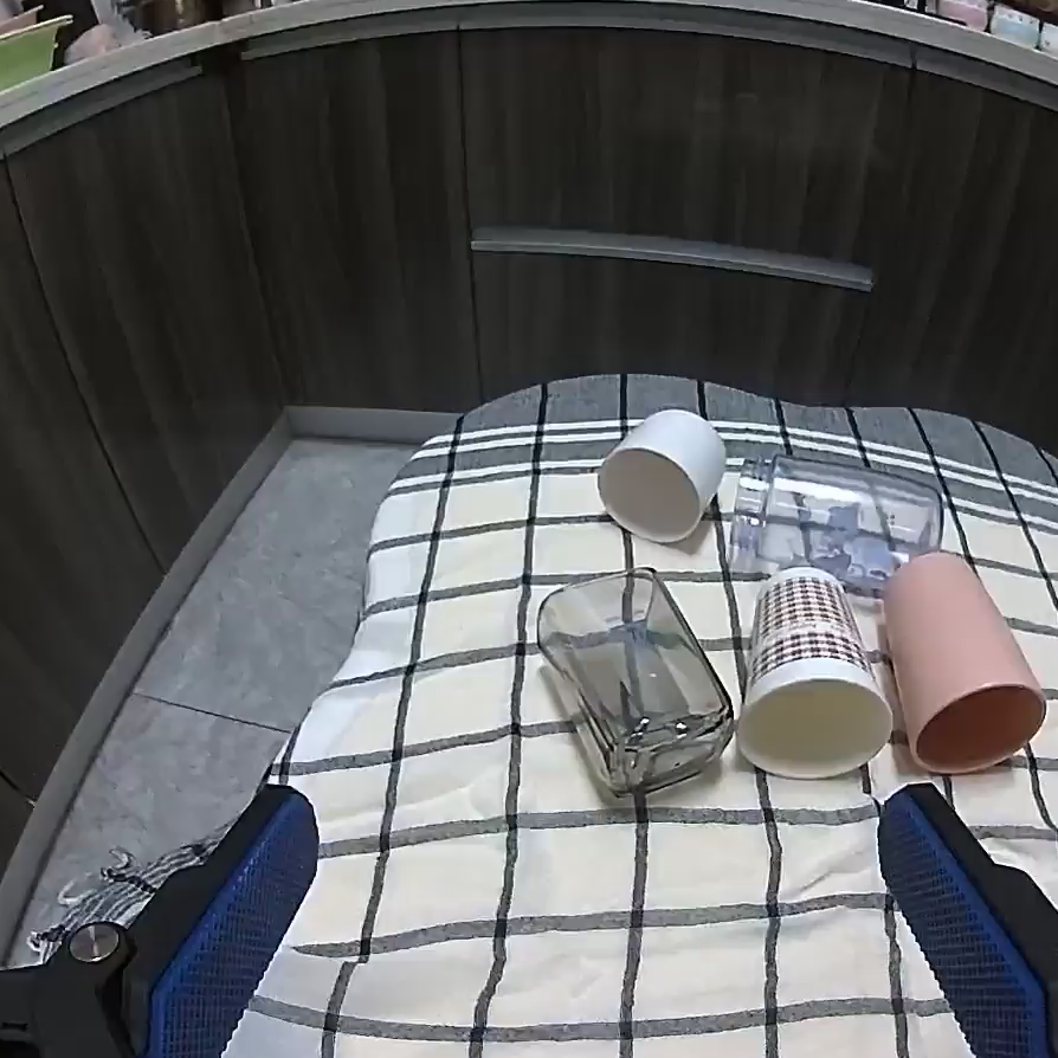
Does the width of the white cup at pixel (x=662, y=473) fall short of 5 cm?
Nope.
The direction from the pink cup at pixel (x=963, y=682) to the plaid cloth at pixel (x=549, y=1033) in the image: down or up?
Down.
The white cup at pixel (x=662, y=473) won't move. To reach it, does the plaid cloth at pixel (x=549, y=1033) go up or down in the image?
Up.
